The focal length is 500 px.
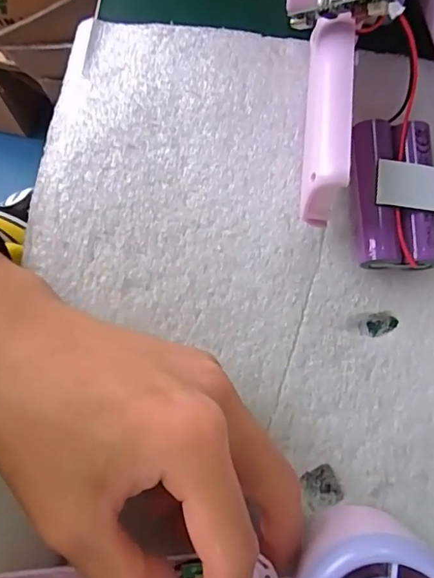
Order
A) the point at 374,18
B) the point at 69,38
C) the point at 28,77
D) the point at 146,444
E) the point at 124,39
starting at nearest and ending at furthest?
the point at 146,444
the point at 374,18
the point at 124,39
the point at 69,38
the point at 28,77

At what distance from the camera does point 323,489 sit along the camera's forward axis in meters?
0.216

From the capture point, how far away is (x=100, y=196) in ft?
0.775

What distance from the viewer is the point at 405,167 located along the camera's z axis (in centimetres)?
21.8

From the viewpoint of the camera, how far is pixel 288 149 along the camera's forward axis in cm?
24.1

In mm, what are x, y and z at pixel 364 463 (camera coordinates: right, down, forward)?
(62, 74, 211)

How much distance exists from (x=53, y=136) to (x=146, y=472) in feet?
0.570

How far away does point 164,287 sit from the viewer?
22.6cm

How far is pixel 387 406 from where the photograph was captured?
0.216m

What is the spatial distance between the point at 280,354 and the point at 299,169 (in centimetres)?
8.7

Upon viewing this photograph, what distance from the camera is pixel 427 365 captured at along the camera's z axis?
0.725 ft

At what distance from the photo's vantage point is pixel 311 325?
224 millimetres

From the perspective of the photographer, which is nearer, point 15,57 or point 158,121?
point 158,121

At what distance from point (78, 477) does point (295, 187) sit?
15.6 centimetres

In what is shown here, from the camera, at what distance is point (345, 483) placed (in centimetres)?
21.1

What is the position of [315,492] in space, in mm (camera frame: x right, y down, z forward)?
(42, 87, 214)

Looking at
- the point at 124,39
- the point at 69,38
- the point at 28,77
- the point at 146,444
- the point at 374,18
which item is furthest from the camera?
the point at 28,77

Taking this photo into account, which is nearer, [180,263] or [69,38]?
[180,263]

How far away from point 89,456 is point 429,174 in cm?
17.7

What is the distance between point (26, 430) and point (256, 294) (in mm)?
113

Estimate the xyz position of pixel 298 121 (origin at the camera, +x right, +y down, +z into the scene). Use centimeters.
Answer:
(4.0, -8.2, 24.3)

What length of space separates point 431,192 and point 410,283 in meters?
0.041

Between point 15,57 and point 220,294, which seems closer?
point 220,294
